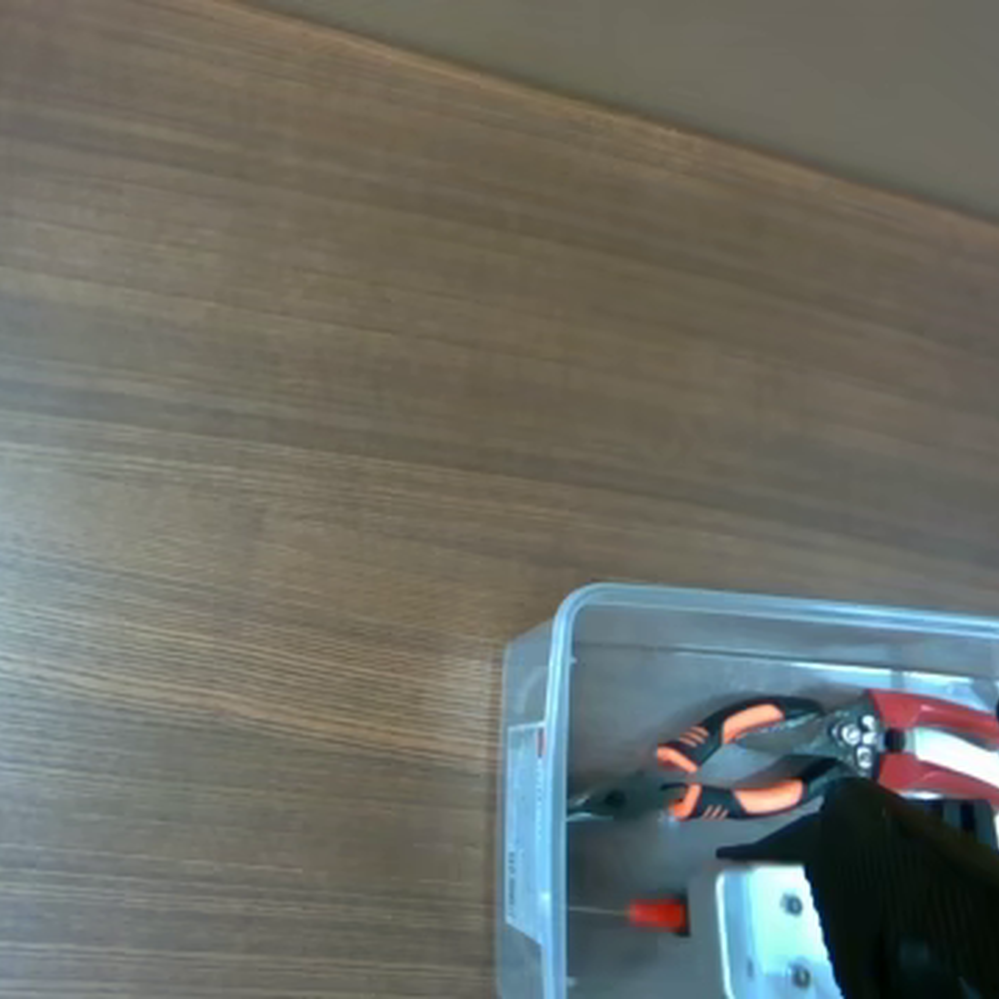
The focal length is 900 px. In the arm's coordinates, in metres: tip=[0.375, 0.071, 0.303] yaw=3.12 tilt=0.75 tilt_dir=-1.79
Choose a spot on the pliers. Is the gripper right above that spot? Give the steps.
Pliers: pixel (850, 739)
Spot straight below the gripper: (257, 768)
Gap right in the picture: about 0.283 m
Gap up in the picture: about 0.015 m
Picture right, in the arm's axes = (cos(yaw), sin(yaw)) = (cos(3.12), sin(3.12)) = (-1.000, 0.022)
Picture up, in the arm's axes = (-sin(yaw), cos(yaw)) = (-0.022, -1.000)
Move = gap right * picture right + gap up * picture up = 0.283 * (-1.000, 0.022) + 0.015 * (-0.022, -1.000) = (-0.283, -0.009) m
New position = tip + move = (0.375, 0.071) + (-0.283, -0.009) = (0.092, 0.062) m
Distance to move = sqrt((-0.283)^2 + (-0.009)^2) = 0.283 m
Lined up (within 0.02 m)? 0.283 >= 0.02, so no
